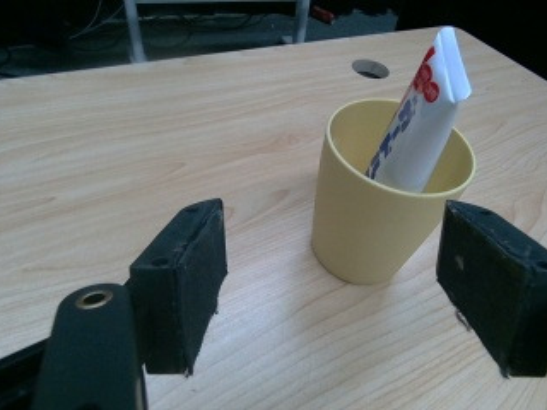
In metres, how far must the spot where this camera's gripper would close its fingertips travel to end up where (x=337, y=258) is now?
0.136

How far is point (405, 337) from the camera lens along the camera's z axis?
235mm

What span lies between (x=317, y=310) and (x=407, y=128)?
13.2 centimetres

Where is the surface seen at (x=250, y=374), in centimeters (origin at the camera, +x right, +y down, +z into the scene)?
(-1.3, 9.7, 21.3)

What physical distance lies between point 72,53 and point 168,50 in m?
0.372

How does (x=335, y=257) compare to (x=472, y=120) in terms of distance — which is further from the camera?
(x=472, y=120)

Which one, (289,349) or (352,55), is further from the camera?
(352,55)

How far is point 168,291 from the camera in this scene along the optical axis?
0.070 metres

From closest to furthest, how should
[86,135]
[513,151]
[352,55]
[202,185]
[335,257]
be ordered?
[335,257]
[202,185]
[86,135]
[513,151]
[352,55]

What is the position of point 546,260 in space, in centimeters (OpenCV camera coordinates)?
(5.2, 1.1, 6.6)

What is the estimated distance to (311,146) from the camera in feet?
1.162

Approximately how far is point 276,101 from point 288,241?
0.600 feet

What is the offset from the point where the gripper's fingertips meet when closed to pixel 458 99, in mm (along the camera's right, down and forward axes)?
(51, -46, 20)

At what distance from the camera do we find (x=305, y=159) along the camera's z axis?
0.341 metres

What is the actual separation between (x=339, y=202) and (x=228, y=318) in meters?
0.101

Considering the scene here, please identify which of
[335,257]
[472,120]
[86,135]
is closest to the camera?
[335,257]

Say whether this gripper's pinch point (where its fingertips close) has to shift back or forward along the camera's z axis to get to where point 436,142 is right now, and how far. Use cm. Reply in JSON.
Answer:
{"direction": "forward", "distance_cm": 4.2}

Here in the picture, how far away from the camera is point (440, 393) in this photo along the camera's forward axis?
8.40 inches

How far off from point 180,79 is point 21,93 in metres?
0.146

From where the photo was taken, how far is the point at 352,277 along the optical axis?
0.823ft

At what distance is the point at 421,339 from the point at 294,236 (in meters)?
0.112

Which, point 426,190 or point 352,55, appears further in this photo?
point 352,55

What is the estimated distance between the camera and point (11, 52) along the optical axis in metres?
1.514

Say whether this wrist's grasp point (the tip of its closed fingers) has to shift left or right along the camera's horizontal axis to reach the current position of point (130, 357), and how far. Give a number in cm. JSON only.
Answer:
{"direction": "left", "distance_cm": 3.7}

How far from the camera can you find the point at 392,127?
0.192m

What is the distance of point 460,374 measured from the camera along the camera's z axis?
0.221 metres

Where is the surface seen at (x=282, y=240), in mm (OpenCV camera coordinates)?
(7, 26, 278)
